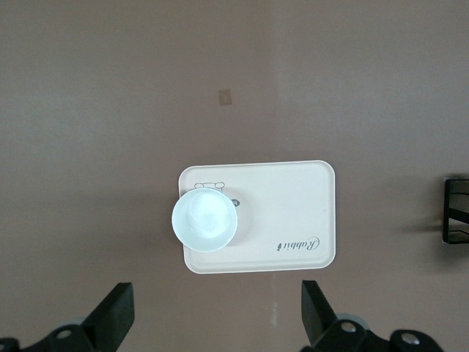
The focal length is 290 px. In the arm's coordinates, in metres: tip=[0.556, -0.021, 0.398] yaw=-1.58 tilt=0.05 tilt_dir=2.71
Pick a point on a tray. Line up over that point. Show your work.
Tray: pixel (283, 201)
Where the gripper would land: (235, 184)
Gap right in the image: about 0.095 m
Gap up in the image: about -0.036 m
Image right, in the arm's axes = (cos(yaw), sin(yaw)) = (cos(-1.58), sin(-1.58)) = (-0.009, -1.000)
Image up, in the arm's axes = (-sin(yaw), cos(yaw)) = (1.000, -0.009)
Move = gap right * image right + gap up * image up = 0.095 * (-0.009, -1.000) + (-0.036) * (1.000, -0.009) = (-0.037, -0.095) m
Goal = tip + move = (0.556, -0.021) + (-0.037, -0.095) = (0.519, -0.116) m
Length of the move = sqrt((-0.037)^2 + (-0.095)^2) = 0.102 m
Lined up already (within 0.02 m)? 0.102 >= 0.02, so no
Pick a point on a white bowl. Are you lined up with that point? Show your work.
White bowl: pixel (204, 219)
Where the gripper would land: (235, 184)
Gap right in the image: about -0.062 m
Gap up in the image: about -0.067 m
Image right, in the arm's axes = (cos(yaw), sin(yaw)) = (cos(-1.58), sin(-1.58)) = (-0.009, -1.000)
Image up, in the arm's axes = (-sin(yaw), cos(yaw)) = (1.000, -0.009)
Move = gap right * image right + gap up * image up = -0.062 * (-0.009, -1.000) + (-0.067) * (1.000, -0.009) = (-0.066, 0.063) m
Goal = tip + move = (0.556, -0.021) + (-0.066, 0.063) = (0.490, 0.042) m
Length of the move = sqrt((-0.066)^2 + 0.063^2) = 0.091 m
Lined up (within 0.02 m)? 0.091 >= 0.02, so no
